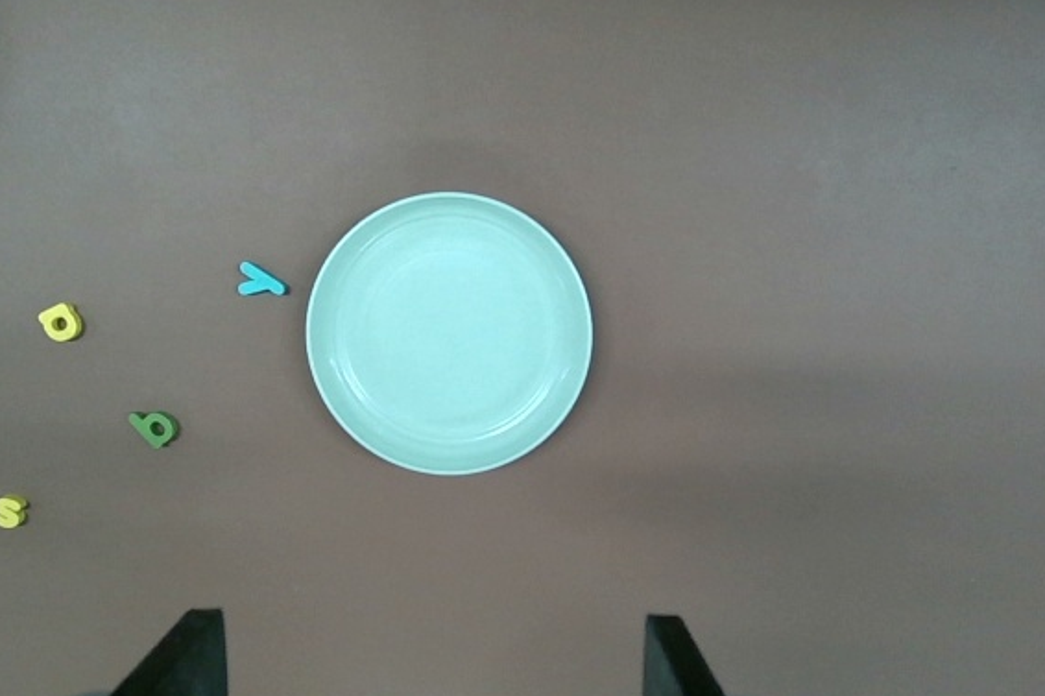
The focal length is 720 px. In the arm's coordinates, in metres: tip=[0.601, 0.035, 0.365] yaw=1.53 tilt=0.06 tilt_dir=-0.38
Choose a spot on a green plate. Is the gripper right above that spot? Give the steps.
Green plate: at (449, 333)
Where the gripper would land: (478, 365)
Gap right in the picture ≈ -0.021 m
Gap up in the picture ≈ 0.025 m
Picture right, in the arm's axes = (cos(yaw), sin(yaw)) = (cos(1.53), sin(1.53)) = (0.041, 0.999)
Picture up, in the arm's axes = (-sin(yaw), cos(yaw)) = (-0.999, 0.041)
Move = gap right · picture right + gap up · picture up = -0.021 · (0.041, 0.999) + 0.025 · (-0.999, 0.041) = (-0.026, -0.020) m
Goal = tip + move = (0.601, 0.035) + (-0.026, -0.020) = (0.575, 0.015) m
Length of the move = √((-0.026)² + (-0.020)²) = 0.033 m
Lined up (within 0.02 m)? 0.033 ≥ 0.02, so no
